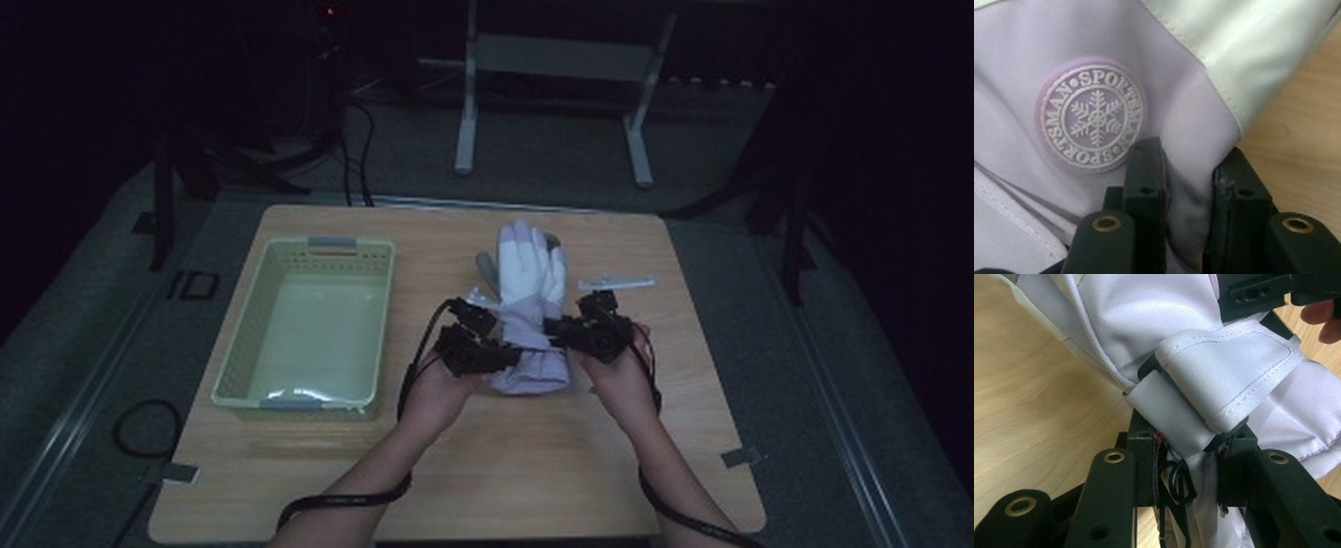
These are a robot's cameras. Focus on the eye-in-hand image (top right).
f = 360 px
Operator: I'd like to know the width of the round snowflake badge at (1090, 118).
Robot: 1.0 in.
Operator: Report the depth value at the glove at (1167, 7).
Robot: 3.2 in.
